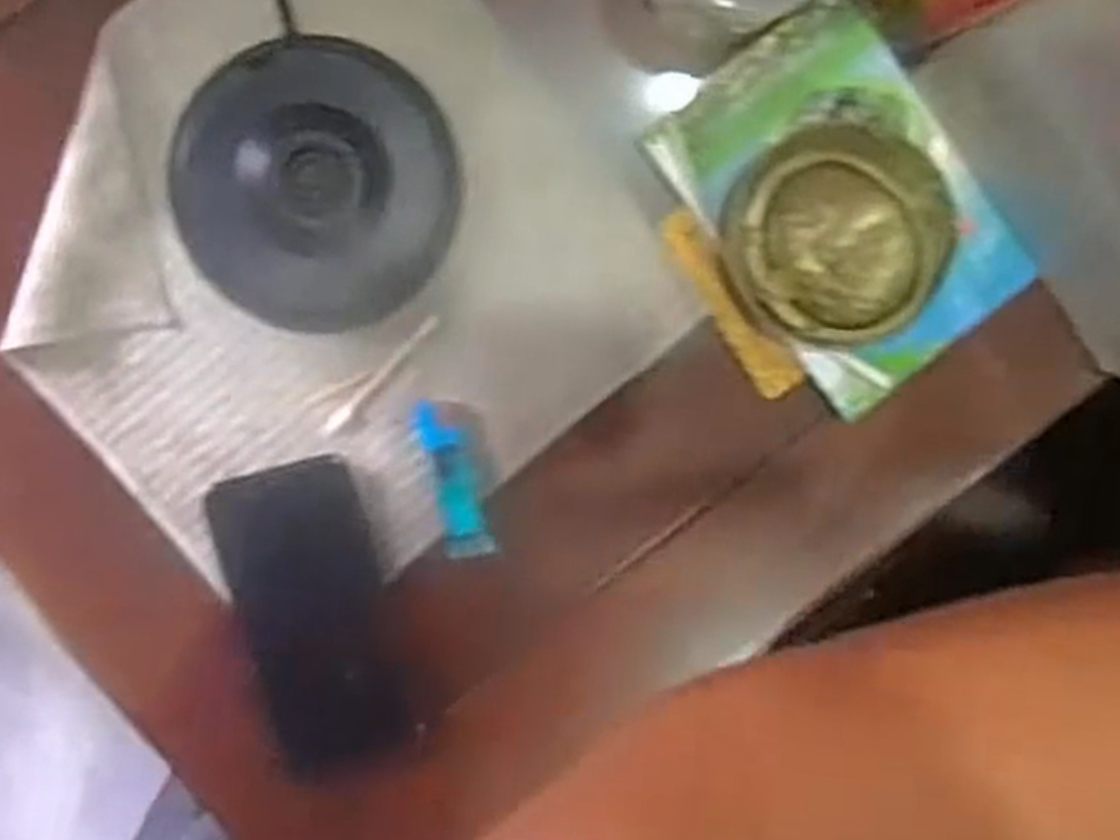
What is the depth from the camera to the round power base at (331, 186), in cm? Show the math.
Opposite edges: (314, 33), (314, 335)
Real span across the line of sight: about 14.5 cm
Apparent span = 335 - 33 = 302 px
Focal length: about 1210 px
Distance = focal length * real span / apparent span = 1210 * 14.5 / 302 = 58.1 cm
